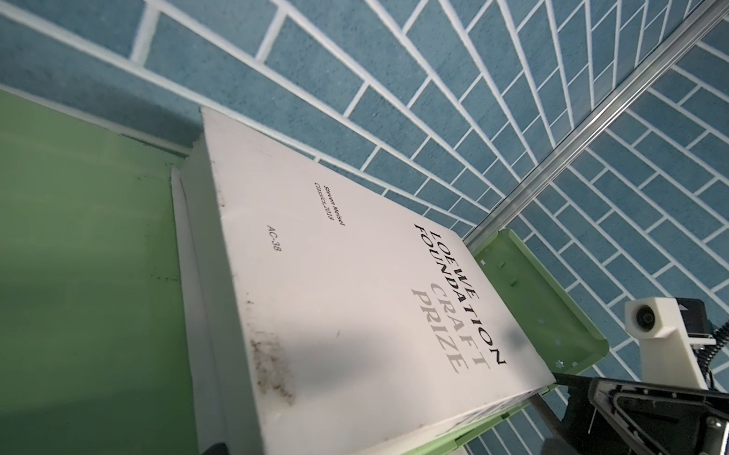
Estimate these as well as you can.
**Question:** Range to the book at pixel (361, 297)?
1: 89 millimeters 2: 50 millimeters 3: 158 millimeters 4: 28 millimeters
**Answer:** 3: 158 millimeters

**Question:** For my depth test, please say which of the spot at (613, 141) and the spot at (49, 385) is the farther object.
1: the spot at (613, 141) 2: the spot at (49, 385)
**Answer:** 1: the spot at (613, 141)

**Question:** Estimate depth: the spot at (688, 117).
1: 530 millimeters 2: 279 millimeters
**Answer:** 1: 530 millimeters

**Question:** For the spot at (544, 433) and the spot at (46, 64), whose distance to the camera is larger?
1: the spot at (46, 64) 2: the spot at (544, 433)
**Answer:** 2: the spot at (544, 433)

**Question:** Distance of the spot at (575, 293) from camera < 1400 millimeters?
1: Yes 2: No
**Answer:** 1: Yes

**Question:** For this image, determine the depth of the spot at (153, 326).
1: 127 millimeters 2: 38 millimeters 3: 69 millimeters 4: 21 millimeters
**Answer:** 1: 127 millimeters

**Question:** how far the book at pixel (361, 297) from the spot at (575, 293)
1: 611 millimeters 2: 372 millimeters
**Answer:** 1: 611 millimeters

